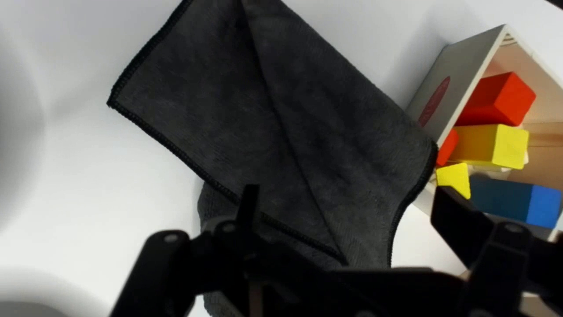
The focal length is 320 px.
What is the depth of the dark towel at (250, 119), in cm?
24.2
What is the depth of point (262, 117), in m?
0.228
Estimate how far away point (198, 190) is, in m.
0.241
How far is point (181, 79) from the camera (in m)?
0.229
